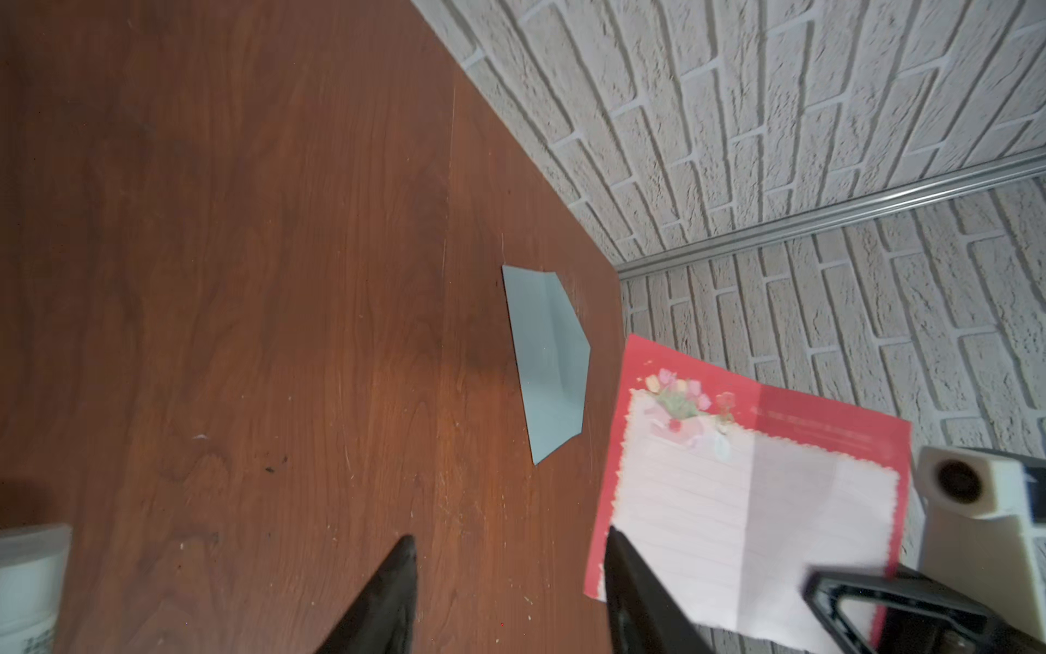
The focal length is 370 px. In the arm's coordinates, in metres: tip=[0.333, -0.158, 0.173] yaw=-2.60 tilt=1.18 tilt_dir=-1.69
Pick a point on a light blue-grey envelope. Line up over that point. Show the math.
Light blue-grey envelope: pixel (549, 339)
Where the gripper would land: (228, 524)
Error right in the image ≈ 0.338 m
Error up in the image ≈ 0.191 m
Image right, in the arm's axes = (cos(yaw), sin(yaw)) = (cos(-2.60), sin(-2.60)) = (-0.857, -0.516)
Image up, in the arm's axes = (-sin(yaw), cos(yaw)) = (0.516, -0.857)
Move = error right * image right + error up * image up = 0.338 * (-0.857, -0.516) + 0.191 * (0.516, -0.857) = (-0.191, -0.338) m
Goal = tip + move = (0.333, -0.158) + (-0.191, -0.338) = (0.142, -0.496) m
Distance to move = sqrt((-0.191)^2 + (-0.338)^2) = 0.388 m
Lined up before moving (within 0.02 m)? 0.388 >= 0.02, so no
